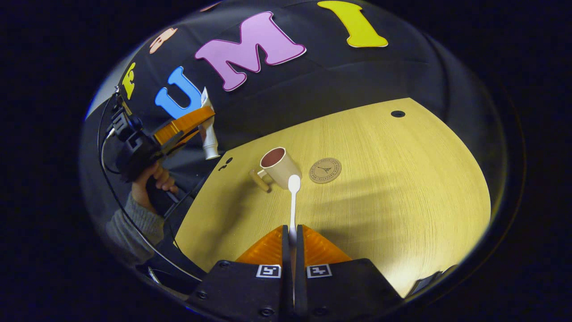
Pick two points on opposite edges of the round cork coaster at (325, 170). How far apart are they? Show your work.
Physical size ≈ 9.0 cm
Edges: (309, 176), (341, 164)
Apparent size = √((341 - 309)² + (176 - 164)²) = 34 px
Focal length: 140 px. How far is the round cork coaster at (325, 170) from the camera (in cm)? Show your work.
Depth = focal length · physical size / apparent size = 140 · 9.0 / 34 = 37.1 cm
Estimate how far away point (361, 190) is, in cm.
26.7
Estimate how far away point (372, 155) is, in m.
0.317
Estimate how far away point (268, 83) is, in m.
0.474
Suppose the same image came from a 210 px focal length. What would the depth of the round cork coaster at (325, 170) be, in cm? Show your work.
Depth = focal length · physical size / apparent size = 210 · 9.0 / 34 = 55.6 cm
